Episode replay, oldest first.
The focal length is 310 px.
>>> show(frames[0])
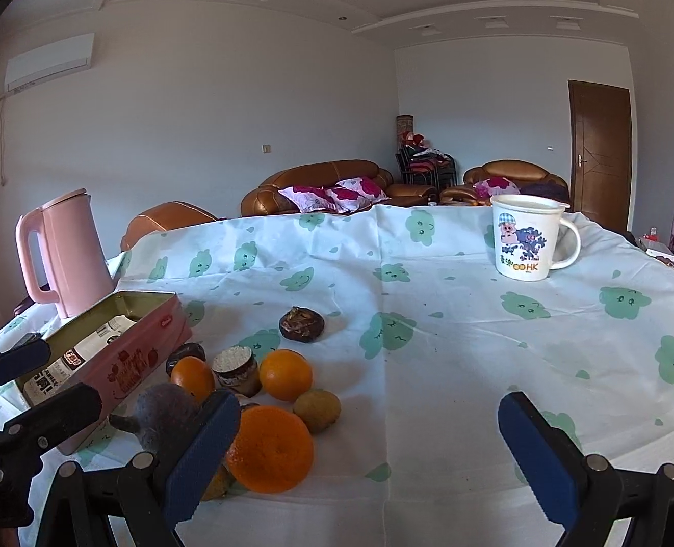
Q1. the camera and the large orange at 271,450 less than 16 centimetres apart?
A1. yes

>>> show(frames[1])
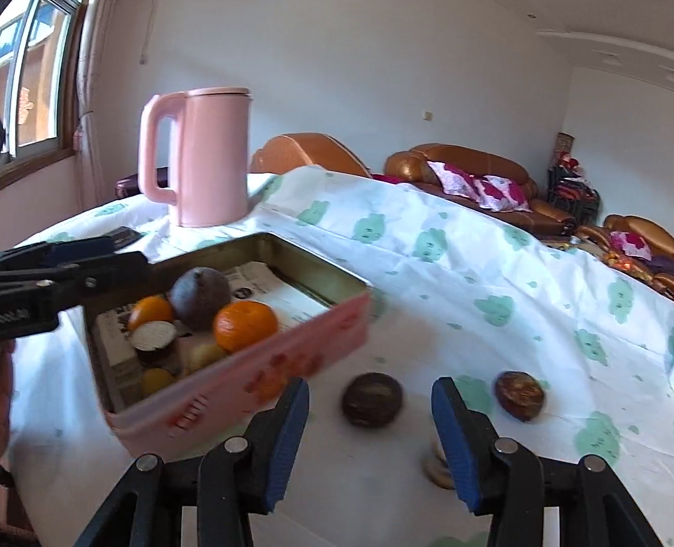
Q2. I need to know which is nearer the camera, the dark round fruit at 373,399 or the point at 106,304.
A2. the dark round fruit at 373,399

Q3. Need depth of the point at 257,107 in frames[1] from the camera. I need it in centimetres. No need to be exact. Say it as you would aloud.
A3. two hundred eleven centimetres

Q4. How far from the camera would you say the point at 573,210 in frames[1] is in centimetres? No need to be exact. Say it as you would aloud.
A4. two hundred ninety-nine centimetres

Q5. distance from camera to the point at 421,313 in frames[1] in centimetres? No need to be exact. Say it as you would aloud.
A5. twenty-nine centimetres

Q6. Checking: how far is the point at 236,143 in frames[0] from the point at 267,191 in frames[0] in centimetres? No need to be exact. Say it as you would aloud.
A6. fifty-nine centimetres

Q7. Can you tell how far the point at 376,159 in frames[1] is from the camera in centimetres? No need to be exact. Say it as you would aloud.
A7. two hundred seventy centimetres

